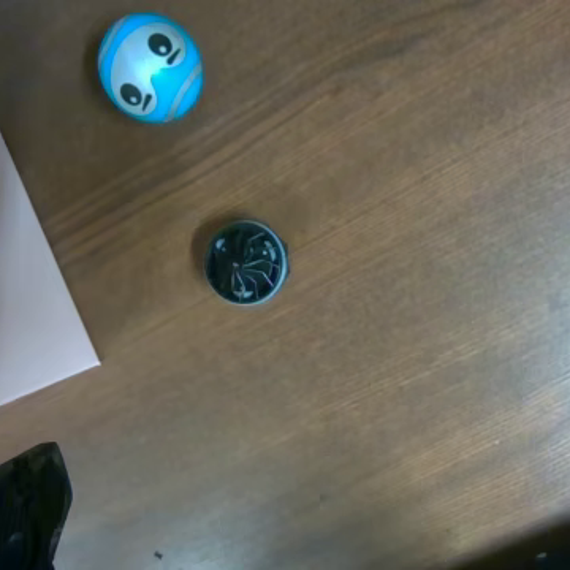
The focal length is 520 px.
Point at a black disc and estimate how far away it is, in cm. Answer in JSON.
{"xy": [247, 258], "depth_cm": 31.6}
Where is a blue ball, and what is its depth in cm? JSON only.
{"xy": [149, 54], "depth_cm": 27.9}
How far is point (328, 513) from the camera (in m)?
0.35
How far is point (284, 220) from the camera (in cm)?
33.4
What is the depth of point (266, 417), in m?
0.35
